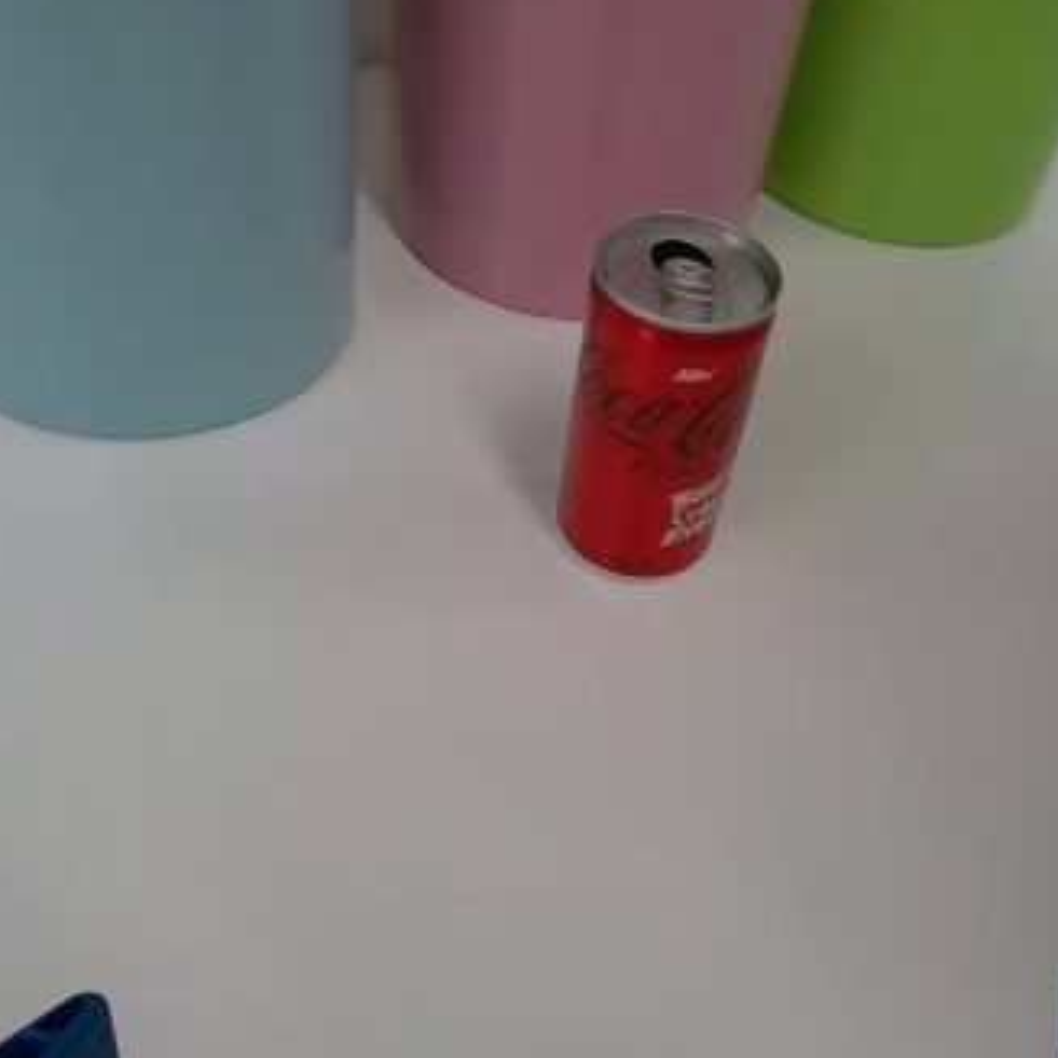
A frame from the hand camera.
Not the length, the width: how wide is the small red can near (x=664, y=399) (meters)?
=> It's about 0.049 m across.
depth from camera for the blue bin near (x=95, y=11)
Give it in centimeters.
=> Around 30.7 cm.
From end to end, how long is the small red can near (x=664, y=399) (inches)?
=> It's about 4.4 in long.
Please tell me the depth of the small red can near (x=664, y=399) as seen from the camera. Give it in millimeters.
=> The small red can near (x=664, y=399) sits about 348 mm away.
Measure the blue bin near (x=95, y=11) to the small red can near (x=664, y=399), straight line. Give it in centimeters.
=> They're about 17.0 cm apart.
